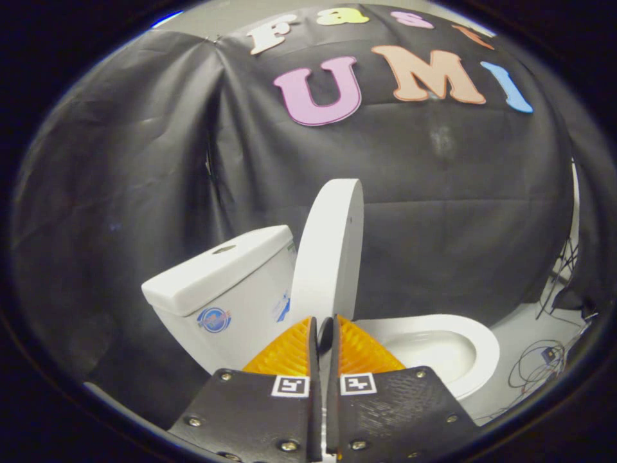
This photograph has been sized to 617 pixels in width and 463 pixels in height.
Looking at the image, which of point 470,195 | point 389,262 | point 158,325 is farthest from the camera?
point 389,262

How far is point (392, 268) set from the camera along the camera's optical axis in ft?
2.315

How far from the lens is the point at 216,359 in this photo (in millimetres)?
221

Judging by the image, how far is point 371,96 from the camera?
55.0 cm

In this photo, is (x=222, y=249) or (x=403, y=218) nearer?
(x=222, y=249)

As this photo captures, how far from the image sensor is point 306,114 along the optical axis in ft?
2.185

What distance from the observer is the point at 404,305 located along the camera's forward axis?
0.724 meters

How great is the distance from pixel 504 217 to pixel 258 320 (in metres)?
0.807

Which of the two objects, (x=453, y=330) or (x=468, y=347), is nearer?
(x=468, y=347)

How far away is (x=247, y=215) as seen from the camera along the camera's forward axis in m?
0.701

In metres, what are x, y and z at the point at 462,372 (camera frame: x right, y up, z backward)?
(0.314, -0.336, -0.247)

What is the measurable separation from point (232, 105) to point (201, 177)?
0.406m

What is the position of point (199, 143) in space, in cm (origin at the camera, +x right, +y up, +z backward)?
(-38.7, 35.4, -61.0)

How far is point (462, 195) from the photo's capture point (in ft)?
1.787

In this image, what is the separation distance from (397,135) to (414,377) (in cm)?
71.6

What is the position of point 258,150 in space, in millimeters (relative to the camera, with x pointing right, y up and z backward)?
(-197, 361, -747)

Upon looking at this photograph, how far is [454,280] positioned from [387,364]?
746mm

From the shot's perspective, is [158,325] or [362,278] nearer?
[158,325]

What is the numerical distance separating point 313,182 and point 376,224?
276mm

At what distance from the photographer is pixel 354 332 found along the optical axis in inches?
4.47

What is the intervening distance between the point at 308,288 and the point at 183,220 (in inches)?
22.01

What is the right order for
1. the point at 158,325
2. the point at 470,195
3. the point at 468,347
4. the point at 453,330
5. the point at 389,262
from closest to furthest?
the point at 468,347 → the point at 453,330 → the point at 158,325 → the point at 470,195 → the point at 389,262

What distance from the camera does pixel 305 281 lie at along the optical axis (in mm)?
142
